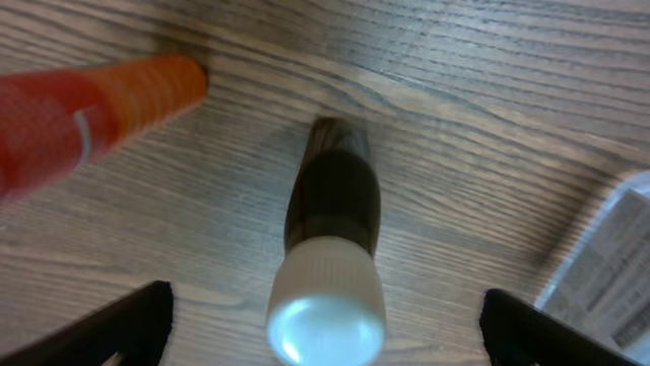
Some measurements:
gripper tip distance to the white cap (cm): 1.9
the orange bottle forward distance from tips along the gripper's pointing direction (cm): 1.6
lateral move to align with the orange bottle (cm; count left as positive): 6.6
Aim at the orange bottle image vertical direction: up
